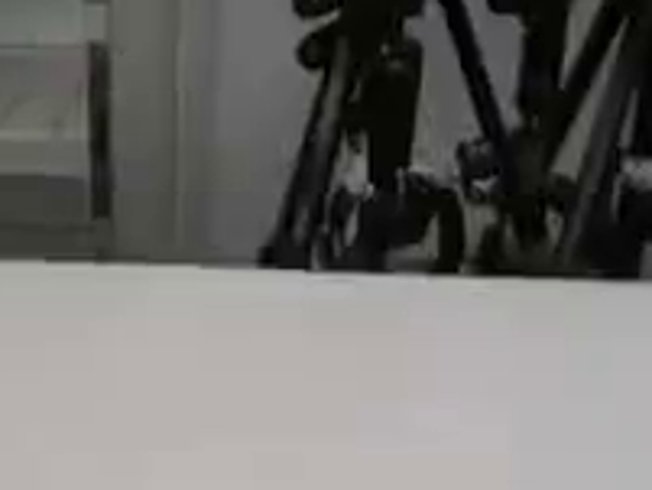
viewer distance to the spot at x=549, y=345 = 488mm
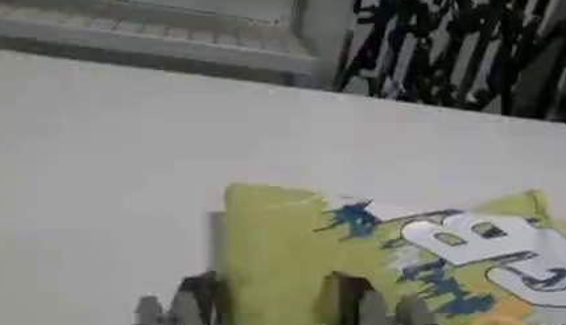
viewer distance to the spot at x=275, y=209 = 311mm
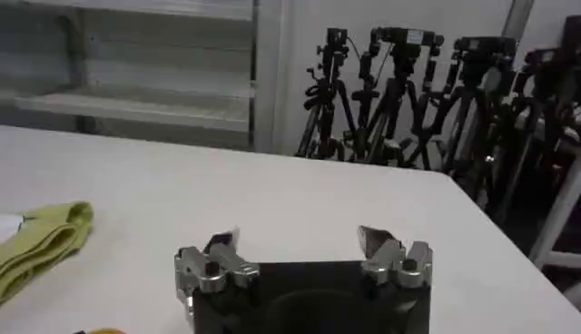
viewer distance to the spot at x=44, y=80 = 1257mm
